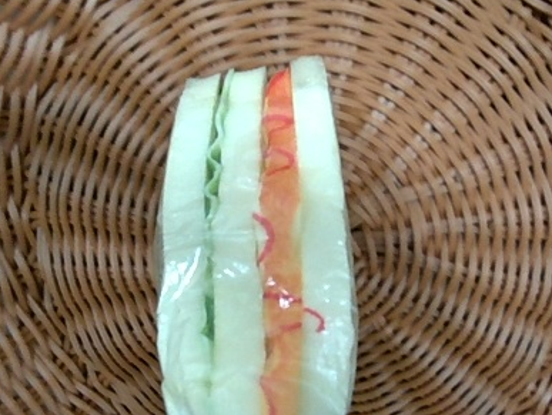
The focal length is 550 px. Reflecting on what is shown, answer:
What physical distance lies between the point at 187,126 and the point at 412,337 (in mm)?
115

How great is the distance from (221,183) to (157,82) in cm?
7.0

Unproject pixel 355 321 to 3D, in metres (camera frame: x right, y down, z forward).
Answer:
(0.021, 0.029, 0.140)

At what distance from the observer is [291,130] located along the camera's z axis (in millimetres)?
161

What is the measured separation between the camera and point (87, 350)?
22.6 centimetres

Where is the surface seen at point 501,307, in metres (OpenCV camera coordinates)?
(0.084, 0.037, 0.201)

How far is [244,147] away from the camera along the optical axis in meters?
0.158

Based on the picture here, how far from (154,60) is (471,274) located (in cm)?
13.8

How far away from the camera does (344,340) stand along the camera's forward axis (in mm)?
134

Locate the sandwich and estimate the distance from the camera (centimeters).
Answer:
[258, 362], 13.1 centimeters

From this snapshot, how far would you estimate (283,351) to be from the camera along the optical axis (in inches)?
5.21

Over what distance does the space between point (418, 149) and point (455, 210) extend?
26 mm

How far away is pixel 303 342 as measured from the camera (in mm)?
133

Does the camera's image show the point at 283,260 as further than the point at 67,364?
No

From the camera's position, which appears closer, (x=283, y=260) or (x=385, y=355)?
(x=283, y=260)

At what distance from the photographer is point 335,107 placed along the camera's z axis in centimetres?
19.7

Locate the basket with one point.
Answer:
[527,178]

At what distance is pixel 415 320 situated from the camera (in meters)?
0.208
